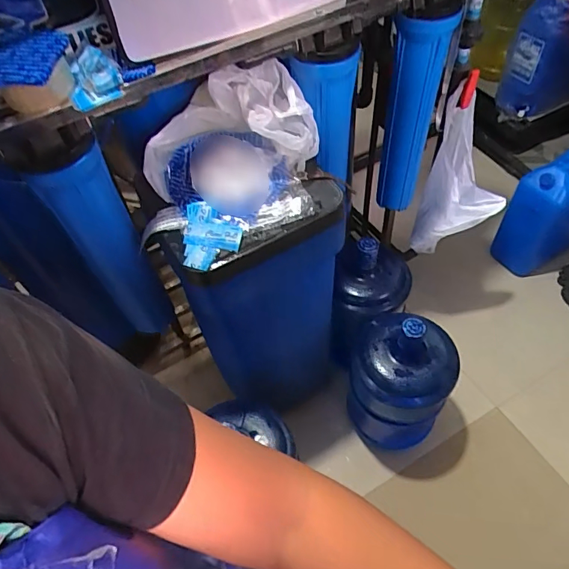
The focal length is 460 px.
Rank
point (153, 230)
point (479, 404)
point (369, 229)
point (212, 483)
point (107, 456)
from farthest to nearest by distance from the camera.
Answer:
point (369, 229) → point (479, 404) → point (153, 230) → point (212, 483) → point (107, 456)

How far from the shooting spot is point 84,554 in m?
0.214

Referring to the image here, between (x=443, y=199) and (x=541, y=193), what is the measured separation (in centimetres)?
37.6

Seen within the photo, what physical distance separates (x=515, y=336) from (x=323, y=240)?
98.6 centimetres

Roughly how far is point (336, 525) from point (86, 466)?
189 millimetres

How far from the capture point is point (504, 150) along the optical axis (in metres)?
2.106

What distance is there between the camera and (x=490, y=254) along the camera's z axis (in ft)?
5.433

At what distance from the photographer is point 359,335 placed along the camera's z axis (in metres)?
1.233

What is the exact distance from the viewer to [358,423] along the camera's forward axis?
4.399 ft

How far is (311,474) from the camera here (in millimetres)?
344

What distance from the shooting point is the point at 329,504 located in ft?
1.089

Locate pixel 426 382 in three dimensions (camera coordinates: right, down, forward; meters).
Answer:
(0.327, 0.227, 1.058)

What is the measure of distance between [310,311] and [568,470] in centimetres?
87.9

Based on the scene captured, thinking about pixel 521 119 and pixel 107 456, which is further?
pixel 521 119

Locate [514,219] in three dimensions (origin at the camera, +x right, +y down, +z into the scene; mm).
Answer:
(760, -214, 1515)

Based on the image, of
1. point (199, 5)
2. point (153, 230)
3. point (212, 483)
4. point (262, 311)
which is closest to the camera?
point (212, 483)

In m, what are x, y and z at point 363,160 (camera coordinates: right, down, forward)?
(0.350, -0.549, 2.027)

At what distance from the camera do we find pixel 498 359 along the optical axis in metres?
1.505

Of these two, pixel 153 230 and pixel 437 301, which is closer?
pixel 153 230

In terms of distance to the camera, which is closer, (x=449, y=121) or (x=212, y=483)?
(x=212, y=483)

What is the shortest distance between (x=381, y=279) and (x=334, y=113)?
461 millimetres

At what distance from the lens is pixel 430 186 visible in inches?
50.41

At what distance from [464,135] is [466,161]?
2.72 inches
